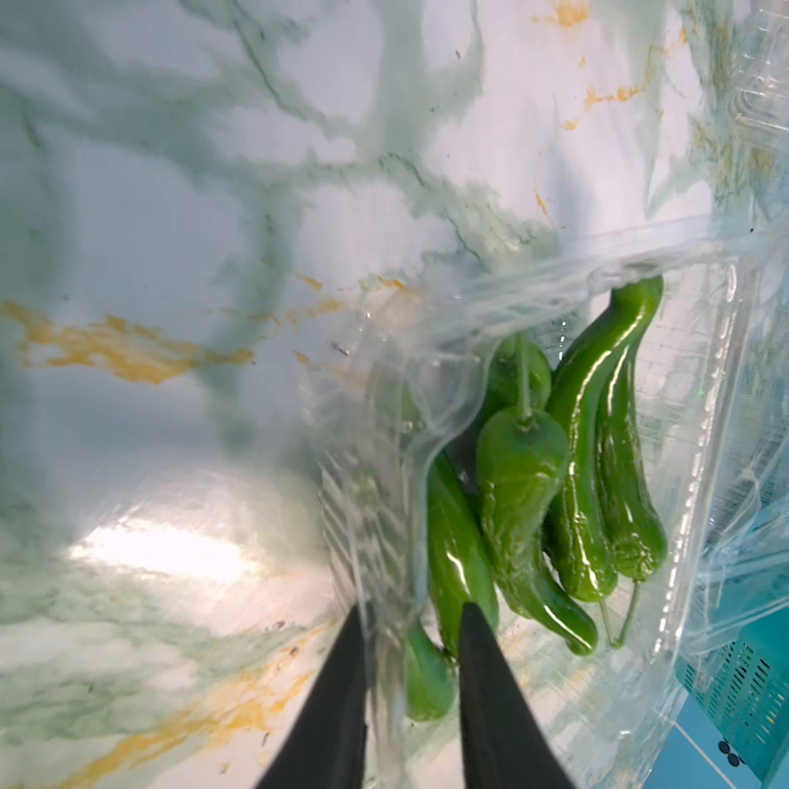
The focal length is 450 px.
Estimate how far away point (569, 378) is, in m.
0.141
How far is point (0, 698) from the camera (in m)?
0.092
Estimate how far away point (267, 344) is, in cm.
10.5
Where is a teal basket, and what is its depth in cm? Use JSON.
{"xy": [756, 683], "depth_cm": 37.6}
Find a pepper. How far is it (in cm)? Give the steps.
Pixel: (463, 583)
Endpoints: (428, 557), (488, 548)
Size in pixels = sqrt((488 - 428)^2 + (557 - 548)^2) = 61 px
Physical size: about 1.8 cm
Depth = focal length * physical size / size in pixels = 450 * 1.8 / 61 = 13.3 cm
